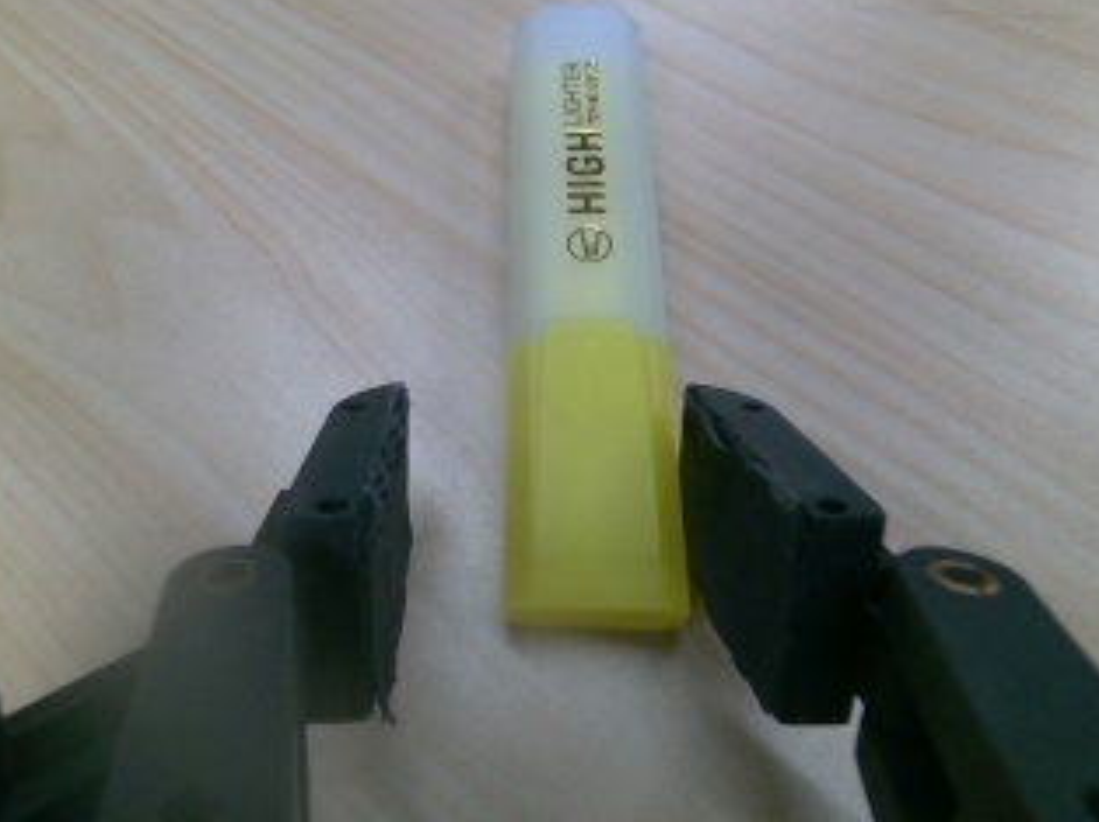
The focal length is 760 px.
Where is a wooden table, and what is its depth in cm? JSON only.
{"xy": [89, 208], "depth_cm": 15.0}
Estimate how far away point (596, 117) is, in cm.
13.1
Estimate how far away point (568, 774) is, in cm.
9.6
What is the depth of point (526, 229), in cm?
12.5
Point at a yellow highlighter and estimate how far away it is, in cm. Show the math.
Pixel: (589, 334)
Endpoints: (509, 320), (666, 320)
Apparent size = 666 - 509 = 157 px
True size ~ 2.4 cm
Distance from the camera = focal length * true size / apparent size = 760 * 2.4 / 157 = 11.6 cm
